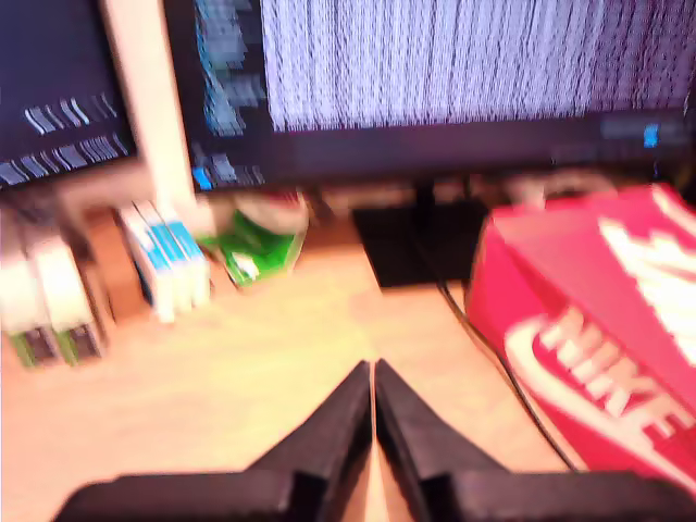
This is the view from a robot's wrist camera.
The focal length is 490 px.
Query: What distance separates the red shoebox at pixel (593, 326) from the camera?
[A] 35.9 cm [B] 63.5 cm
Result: A
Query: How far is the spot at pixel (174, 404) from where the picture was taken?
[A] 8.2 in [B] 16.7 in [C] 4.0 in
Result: B
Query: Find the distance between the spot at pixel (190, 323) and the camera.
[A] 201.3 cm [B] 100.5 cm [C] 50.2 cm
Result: C
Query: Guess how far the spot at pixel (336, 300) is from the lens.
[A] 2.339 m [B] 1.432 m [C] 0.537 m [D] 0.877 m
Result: C
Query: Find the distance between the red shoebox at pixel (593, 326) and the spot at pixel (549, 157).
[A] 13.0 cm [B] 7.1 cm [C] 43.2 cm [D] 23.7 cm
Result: D
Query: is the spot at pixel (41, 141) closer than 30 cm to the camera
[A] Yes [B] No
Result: B
